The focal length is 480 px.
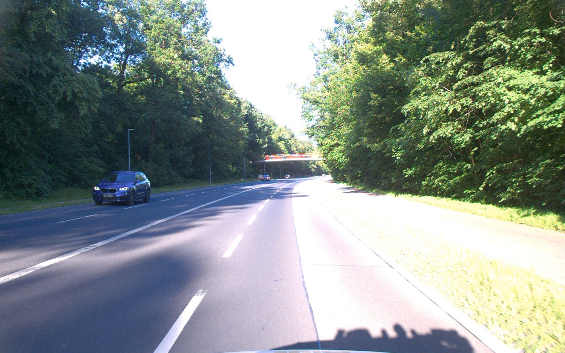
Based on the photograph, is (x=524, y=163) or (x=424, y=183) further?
(x=424, y=183)

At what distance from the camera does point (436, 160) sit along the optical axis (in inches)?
1060

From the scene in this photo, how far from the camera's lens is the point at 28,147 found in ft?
98.4

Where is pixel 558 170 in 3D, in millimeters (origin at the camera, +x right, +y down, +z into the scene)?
(8171, -94, 14296)

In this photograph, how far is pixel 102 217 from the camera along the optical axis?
647 inches

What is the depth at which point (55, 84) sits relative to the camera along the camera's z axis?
28111mm

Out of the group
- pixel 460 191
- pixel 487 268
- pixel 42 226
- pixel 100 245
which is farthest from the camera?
pixel 460 191

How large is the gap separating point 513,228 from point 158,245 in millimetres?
9292

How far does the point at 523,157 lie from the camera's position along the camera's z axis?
17.3 metres

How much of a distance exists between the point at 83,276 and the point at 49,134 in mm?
30350

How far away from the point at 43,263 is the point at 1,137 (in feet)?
89.6

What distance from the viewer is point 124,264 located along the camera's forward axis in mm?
8251

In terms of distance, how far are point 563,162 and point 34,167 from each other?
26877 millimetres

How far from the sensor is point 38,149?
2960 cm

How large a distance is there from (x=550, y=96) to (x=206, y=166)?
67479 millimetres

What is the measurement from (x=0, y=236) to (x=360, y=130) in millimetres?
27988

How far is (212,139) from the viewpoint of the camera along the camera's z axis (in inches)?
3071

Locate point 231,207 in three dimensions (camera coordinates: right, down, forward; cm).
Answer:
(-258, 148, 2192)

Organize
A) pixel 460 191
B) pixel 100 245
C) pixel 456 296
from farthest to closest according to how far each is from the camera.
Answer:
pixel 460 191
pixel 100 245
pixel 456 296

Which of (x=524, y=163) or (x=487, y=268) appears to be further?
(x=524, y=163)

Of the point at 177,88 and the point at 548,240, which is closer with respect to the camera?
the point at 548,240

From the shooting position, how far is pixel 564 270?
7.51 metres

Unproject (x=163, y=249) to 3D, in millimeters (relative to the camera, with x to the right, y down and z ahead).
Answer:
(-2512, 1466, 9682)
